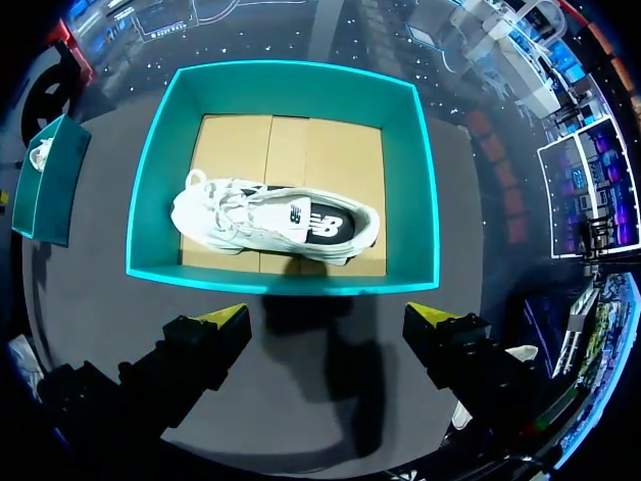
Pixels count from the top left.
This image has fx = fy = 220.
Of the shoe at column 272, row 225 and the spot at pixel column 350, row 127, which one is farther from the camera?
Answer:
The spot at pixel column 350, row 127
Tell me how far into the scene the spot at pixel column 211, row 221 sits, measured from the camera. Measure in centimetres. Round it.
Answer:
24 cm
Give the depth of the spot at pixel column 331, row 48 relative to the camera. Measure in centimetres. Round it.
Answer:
39 cm
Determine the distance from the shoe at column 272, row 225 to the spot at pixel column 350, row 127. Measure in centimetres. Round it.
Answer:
26 cm
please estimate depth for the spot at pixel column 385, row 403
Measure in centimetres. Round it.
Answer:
34 cm
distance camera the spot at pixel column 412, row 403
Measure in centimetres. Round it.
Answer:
35 cm
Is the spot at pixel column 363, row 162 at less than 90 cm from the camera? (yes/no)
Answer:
Yes
